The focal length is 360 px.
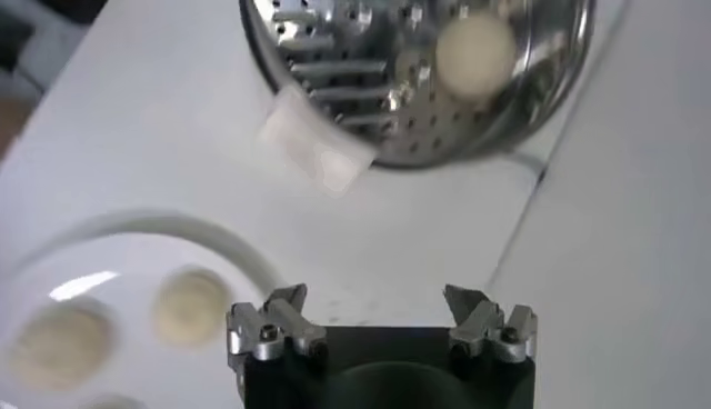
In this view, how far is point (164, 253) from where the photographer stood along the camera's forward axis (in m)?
0.404

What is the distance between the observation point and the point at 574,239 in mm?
539

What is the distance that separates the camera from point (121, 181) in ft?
1.329

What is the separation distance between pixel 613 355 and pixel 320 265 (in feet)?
1.559

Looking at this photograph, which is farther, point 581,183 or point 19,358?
point 581,183

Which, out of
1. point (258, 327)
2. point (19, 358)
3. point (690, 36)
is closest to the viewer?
point (258, 327)

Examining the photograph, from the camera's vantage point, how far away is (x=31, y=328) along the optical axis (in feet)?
1.212

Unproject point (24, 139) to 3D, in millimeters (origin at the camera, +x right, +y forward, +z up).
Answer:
(-356, 384, 71)

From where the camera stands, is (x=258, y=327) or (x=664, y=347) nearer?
(x=258, y=327)

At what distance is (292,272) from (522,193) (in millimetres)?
341

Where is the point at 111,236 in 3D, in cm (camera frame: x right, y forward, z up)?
(-27.6, 40.1, -3.3)

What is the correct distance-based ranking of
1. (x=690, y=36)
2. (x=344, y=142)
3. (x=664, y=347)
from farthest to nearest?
1. (x=664, y=347)
2. (x=690, y=36)
3. (x=344, y=142)

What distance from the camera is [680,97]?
1.765 feet

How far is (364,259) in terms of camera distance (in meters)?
0.469

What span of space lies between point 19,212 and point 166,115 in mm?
180

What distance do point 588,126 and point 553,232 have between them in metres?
0.170

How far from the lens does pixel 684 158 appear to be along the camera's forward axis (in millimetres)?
576

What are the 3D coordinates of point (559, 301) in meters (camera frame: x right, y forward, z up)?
(0.294, 0.532, -0.141)

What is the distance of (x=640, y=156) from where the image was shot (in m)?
0.559

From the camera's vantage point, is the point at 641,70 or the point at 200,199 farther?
the point at 641,70

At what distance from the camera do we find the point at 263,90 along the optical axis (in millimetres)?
442

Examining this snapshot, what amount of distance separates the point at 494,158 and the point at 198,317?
0.437 metres

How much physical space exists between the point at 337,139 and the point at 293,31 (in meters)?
0.104
